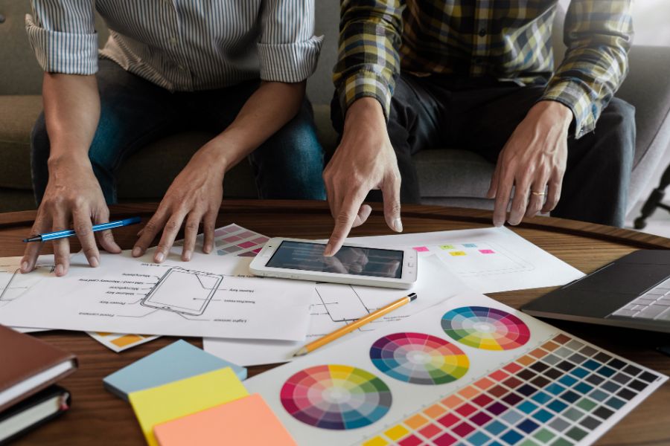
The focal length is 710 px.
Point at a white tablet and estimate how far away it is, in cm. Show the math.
Location: (336, 264)
Opposite edges: (254, 259), (416, 269)
Size in the image = √((416 − 254)² + (269 − 259)²) = 162 px
Physical size ≈ 18.7 cm
Depth = focal length × physical size ÷ size in the image = 710 × 18.7 ÷ 162 = 82.0 cm
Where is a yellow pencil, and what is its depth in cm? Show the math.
Location: (354, 325)
Opposite edges: (293, 355), (415, 294)
Size in the image = √((415 − 293)² + (355 − 294)²) = 136 px
Physical size ≈ 13.2 cm
Depth = focal length × physical size ÷ size in the image = 710 × 13.2 ÷ 136 = 68.9 cm
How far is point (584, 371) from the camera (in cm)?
63.9
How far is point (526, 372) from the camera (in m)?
0.636
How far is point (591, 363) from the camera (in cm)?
65.0
